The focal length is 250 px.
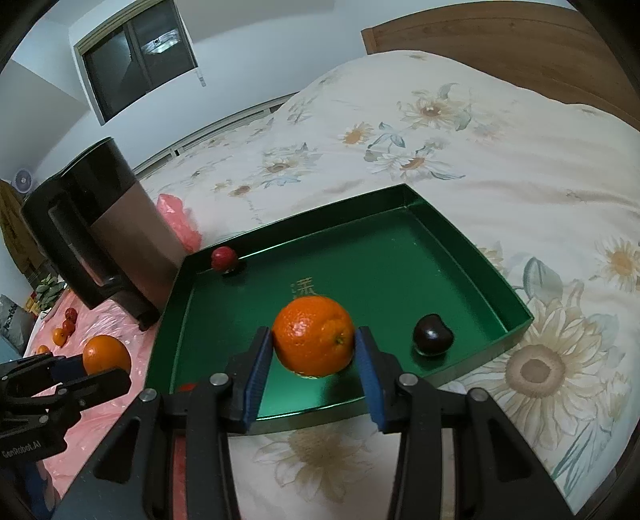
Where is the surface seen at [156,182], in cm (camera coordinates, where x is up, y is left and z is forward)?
(40.3, 73.5, 93.1)

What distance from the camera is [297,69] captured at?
1.463 m

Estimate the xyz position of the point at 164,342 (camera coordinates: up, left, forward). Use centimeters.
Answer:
(-7.2, 14.7, 20.2)

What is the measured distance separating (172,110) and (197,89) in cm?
25.1

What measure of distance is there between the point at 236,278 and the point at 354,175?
0.244 metres

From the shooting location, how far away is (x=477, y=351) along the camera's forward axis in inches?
4.61

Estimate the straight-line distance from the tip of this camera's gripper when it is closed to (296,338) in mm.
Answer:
19

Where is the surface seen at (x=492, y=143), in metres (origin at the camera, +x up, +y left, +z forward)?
(0.219, -0.315, 0.306)

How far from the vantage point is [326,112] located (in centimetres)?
61.1

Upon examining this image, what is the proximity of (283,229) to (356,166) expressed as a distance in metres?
0.204

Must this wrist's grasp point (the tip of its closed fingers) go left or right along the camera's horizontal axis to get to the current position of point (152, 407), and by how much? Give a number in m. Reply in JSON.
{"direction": "left", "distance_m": 0.053}

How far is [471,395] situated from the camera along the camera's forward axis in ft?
0.206

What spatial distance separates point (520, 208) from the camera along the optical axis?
21.2 centimetres

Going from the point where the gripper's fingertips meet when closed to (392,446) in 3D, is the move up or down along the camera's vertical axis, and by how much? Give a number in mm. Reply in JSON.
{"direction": "down", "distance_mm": 73}

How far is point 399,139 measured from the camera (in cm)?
42.3

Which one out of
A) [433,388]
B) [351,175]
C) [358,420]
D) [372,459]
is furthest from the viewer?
[351,175]

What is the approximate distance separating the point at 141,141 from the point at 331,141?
6.033 feet

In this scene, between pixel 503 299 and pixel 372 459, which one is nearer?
pixel 372 459

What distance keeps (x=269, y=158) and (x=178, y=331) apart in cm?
48.9

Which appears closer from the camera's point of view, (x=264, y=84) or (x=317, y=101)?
(x=317, y=101)

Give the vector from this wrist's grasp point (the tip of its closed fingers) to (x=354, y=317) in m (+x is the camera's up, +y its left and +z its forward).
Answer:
(-0.003, -0.033, 0.069)

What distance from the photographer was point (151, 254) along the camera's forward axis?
0.260 m

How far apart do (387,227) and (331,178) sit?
0.167m

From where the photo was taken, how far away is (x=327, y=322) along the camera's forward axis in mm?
115

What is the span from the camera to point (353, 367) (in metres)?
0.166

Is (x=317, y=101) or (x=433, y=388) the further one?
(x=317, y=101)

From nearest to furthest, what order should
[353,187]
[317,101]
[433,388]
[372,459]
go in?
[433,388]
[372,459]
[353,187]
[317,101]
